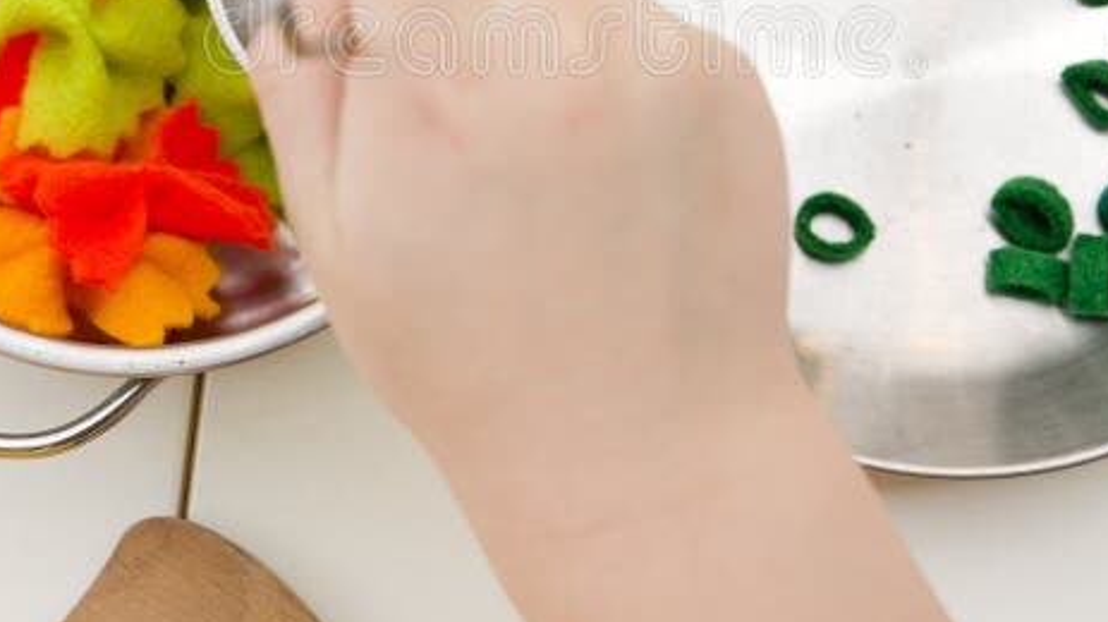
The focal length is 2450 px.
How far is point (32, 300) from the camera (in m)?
0.39
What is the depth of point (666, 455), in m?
0.30
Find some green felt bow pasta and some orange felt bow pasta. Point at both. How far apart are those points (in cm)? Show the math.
Green felt bow pasta: pixel (77, 25), depth ≈ 39.8 cm
Orange felt bow pasta: pixel (139, 197), depth ≈ 39.6 cm
Offset across the image ≈ 3.0 cm
Depth offset = 39.8 - 39.6 = 0.2 cm
Straight-line distance = √(offset across the image² + depth offset²) = √(3.0² + 0.2²) = 3.0 cm
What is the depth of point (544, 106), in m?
0.29
